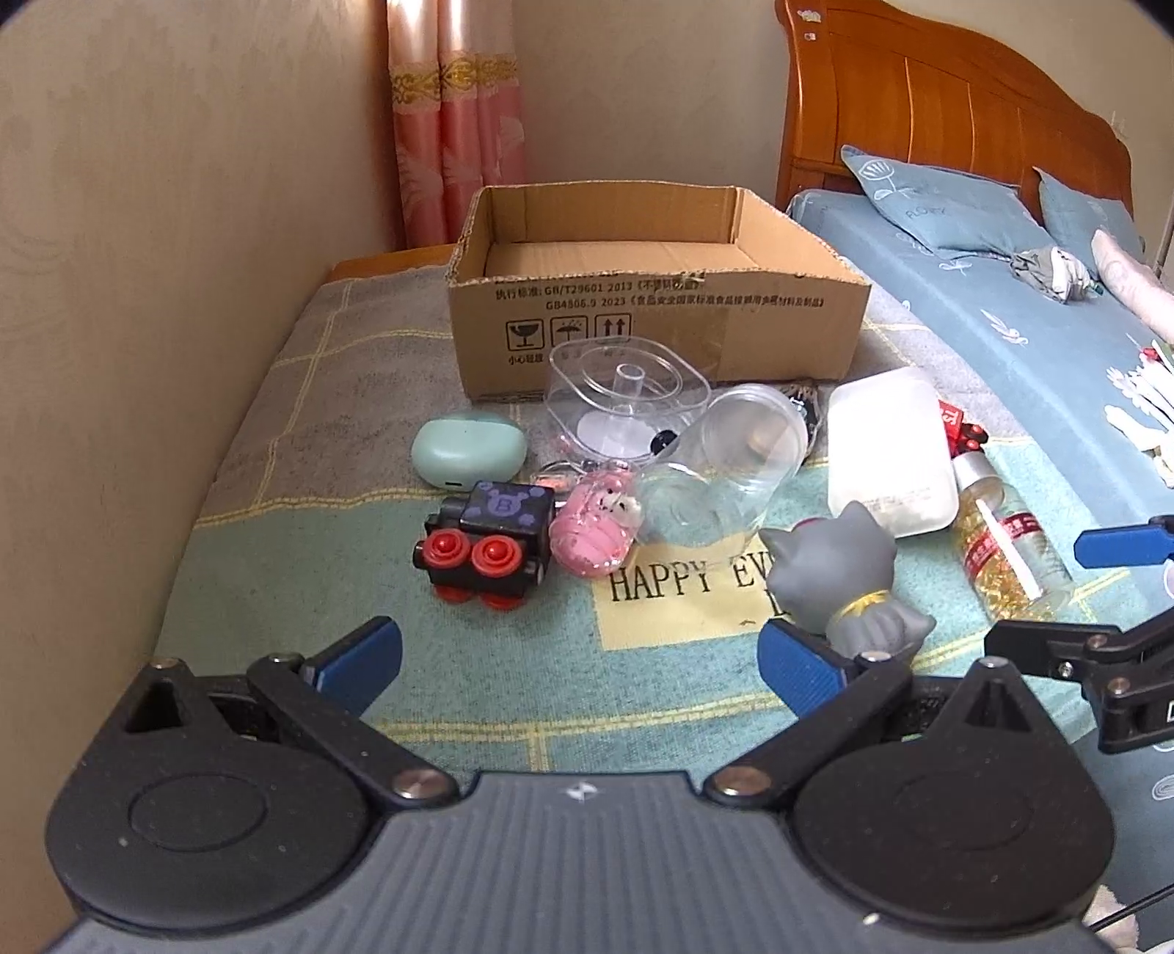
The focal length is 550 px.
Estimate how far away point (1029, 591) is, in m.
0.182
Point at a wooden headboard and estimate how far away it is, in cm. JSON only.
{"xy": [940, 117], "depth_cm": 103.8}
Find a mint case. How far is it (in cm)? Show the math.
Location: (468, 448)
Opposite edges: (411, 464), (525, 435)
Size in pixels = √((525 - 411)² + (464 - 435)²) = 118 px
Physical size ≈ 6.0 cm
Depth = focal length · physical size / size in pixels = 550 · 6.0 / 118 = 28.0 cm
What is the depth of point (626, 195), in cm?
46.1
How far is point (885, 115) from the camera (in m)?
1.049
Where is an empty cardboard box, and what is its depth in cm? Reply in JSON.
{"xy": [660, 293], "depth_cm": 28.3}
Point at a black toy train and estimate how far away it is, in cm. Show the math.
Location: (489, 544)
Opposite edges: (422, 539), (550, 550)
Size in pixels = √((550 - 422)² + (550 - 539)²) = 128 px
Physical size ≈ 5.3 cm
Depth = focal length · physical size / size in pixels = 550 · 5.3 / 128 = 22.8 cm
